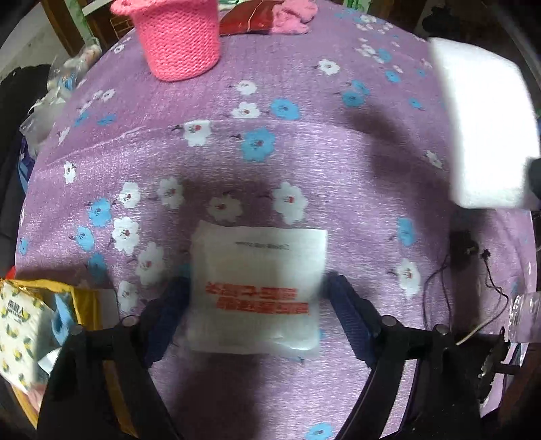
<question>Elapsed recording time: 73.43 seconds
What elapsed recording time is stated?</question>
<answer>73.43 seconds</answer>
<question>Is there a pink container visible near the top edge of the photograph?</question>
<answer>Yes</answer>
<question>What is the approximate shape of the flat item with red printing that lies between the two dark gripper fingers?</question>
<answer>Roughly square</answer>
<question>Please verify whether the lens is less than 31 centimeters from the purple flowered cloth located at x=338, y=152. Yes or no?</question>
<answer>Yes</answer>
<question>Has the surface at x=237, y=154 got more than 6 centimeters of space between it and the camera? Yes or no?</question>
<answer>Yes</answer>
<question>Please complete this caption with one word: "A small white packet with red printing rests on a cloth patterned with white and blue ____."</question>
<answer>Flowers</answer>
<question>So how far away from us is the surface at x=267, y=207 in this picture? Tell me briefly.</question>
<answer>Roughly 12.0 centimeters.</answer>
